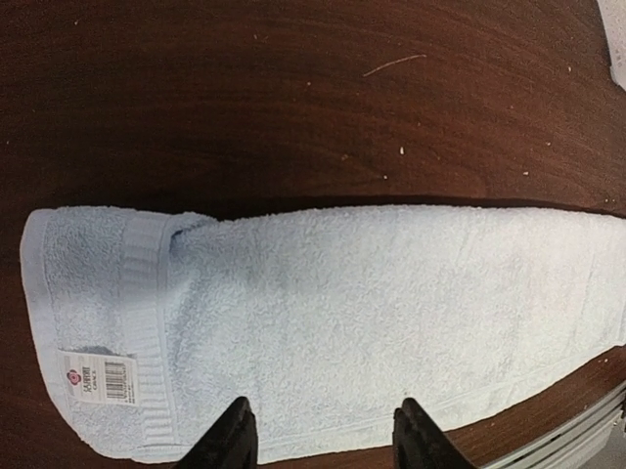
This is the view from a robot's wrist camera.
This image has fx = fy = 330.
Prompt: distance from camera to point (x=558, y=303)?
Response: 25.0 cm

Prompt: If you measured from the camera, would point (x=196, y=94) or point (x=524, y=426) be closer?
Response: point (x=196, y=94)

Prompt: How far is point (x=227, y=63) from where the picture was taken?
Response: 16.7 cm

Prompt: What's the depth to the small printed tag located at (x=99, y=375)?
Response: 14.5 cm

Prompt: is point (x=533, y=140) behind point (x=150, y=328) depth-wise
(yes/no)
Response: yes

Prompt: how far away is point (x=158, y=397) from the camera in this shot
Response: 16.5 cm

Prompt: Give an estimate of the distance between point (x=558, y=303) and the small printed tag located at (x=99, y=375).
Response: 36.2 cm

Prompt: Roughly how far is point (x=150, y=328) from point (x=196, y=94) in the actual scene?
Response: 13.1 cm

